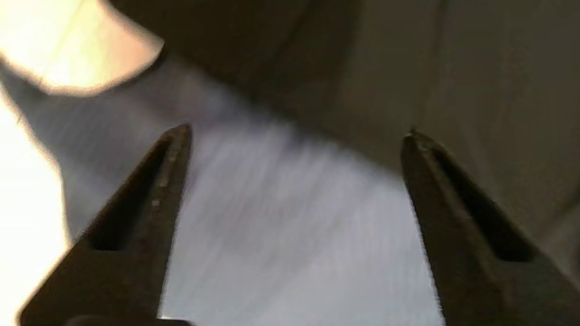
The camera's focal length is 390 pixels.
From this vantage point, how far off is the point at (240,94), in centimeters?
19.3 cm
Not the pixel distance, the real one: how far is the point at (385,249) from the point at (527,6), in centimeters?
14.9 cm
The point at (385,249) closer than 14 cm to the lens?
no
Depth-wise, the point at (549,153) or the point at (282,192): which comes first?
the point at (282,192)
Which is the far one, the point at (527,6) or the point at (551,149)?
the point at (551,149)
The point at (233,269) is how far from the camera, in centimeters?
22.8 cm
